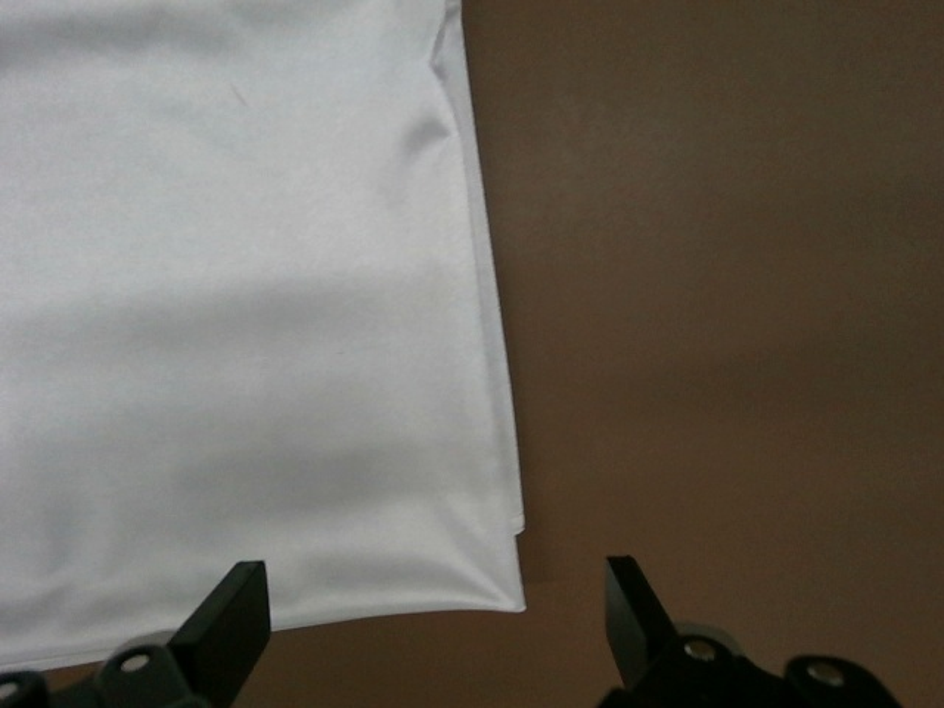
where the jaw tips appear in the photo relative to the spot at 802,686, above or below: Above
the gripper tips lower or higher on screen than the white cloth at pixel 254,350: Lower
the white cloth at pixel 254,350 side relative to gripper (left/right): Left
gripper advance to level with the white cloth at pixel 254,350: 14 cm
